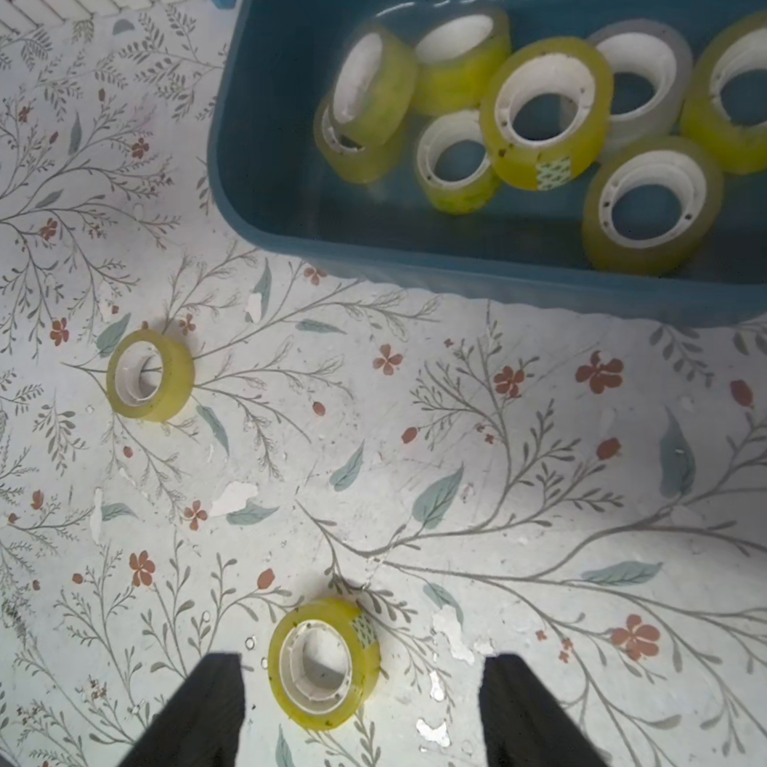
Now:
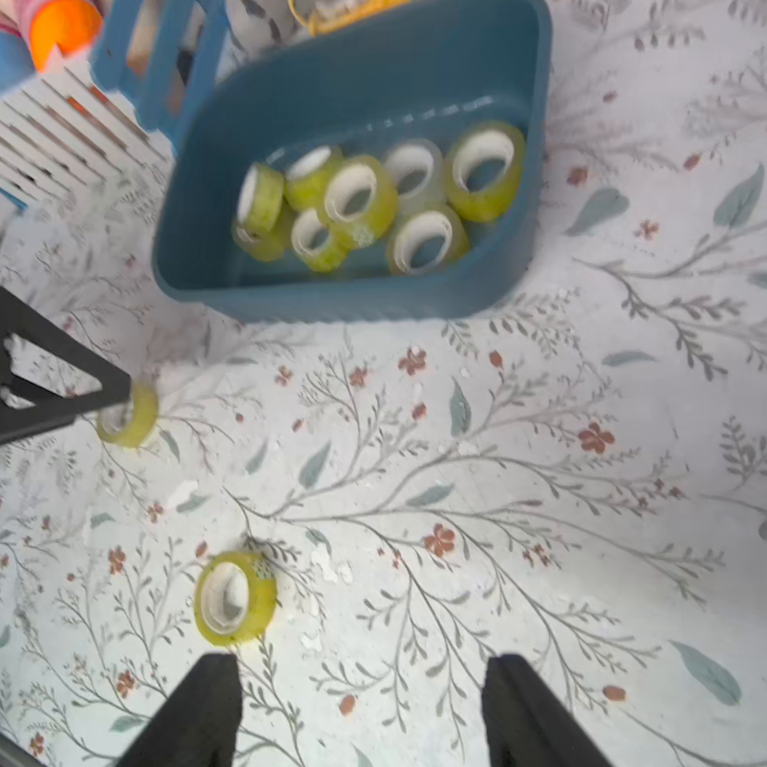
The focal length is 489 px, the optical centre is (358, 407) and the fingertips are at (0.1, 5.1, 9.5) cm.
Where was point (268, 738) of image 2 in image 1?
out of view
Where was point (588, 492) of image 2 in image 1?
out of view
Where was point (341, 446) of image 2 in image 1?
[480, 477]
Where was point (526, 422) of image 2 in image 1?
out of view
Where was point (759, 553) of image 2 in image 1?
out of view
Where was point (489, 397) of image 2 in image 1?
[727, 448]
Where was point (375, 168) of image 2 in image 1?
[592, 68]
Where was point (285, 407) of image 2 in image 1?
[391, 405]
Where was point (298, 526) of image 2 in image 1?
[413, 577]
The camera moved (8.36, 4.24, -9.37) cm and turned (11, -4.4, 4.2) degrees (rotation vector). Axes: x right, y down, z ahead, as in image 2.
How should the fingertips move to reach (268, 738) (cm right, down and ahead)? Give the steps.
Same point in image 1: out of view, so can't triangulate
Depth: about 26.8 cm
Right of the camera: about -5.0 cm
Down from the camera: about 17.0 cm
From the fingertips = (right, down, depth) - fingertips = (-5.0, 17.0, 26.8) - (0.1, 5.1, 9.5) = (-5.1, 11.9, 17.3) cm
Between the fingers? no
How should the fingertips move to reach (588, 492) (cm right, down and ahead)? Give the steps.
Same point in image 1: out of view, so can't triangulate
Depth: about 22.6 cm
Right of the camera: about 10.6 cm
Down from the camera: about 3.7 cm
From the fingertips = (right, down, depth) - fingertips = (10.6, 3.7, 22.6) - (0.1, 5.1, 9.5) = (10.5, -1.4, 13.1) cm
Between the fingers? no
